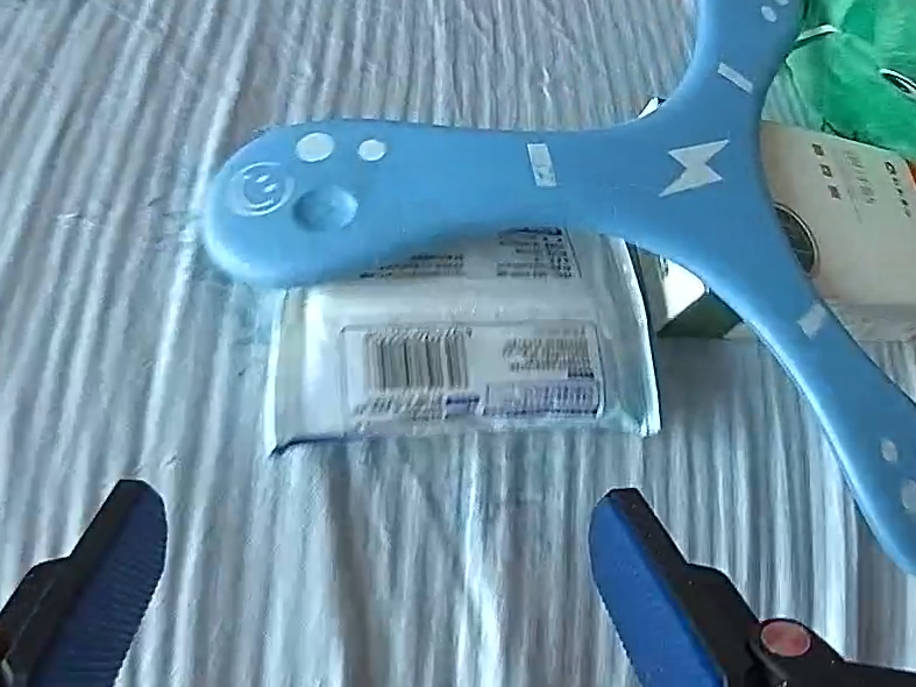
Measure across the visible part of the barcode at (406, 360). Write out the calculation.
True span ≈ 2.6 cm
Edge pixels: (364, 362), (466, 359)
Apparent span = √((466 - 364)² + (362 - 359)²) = 102 px
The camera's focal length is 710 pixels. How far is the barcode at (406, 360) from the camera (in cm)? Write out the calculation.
Distance from the camera = focal length · true span / apparent span = 710 · 2.6 / 102 = 18.1 cm
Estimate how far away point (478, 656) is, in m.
0.17
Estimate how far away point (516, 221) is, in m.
0.18
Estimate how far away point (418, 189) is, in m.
0.18
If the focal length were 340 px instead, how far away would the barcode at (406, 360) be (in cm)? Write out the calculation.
Distance from the camera = focal length · true span / apparent span = 340 · 2.6 / 102 = 8.7 cm
